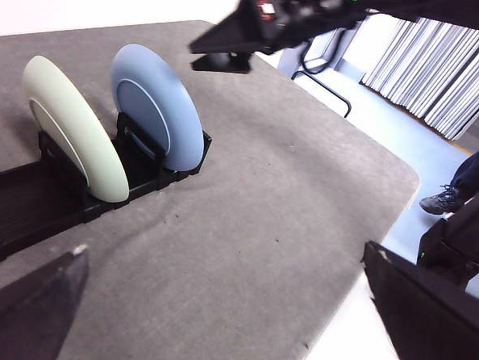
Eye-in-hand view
Q: how far r the fingers from the blue plate at x=157, y=106
(Unit: centimetres) No need to be exact. Number only.
A: 38
Q: How much does the wrist need to advance for the fingertips to be even with the rack at x=11, y=207? (Unit: centimetres) No need to be exact. Number only.
A: 31
Q: teleop check: sideways distance from claw to the rack at x=11, y=207? (Unit: centimetres) No need to be exact.
A: left: 27
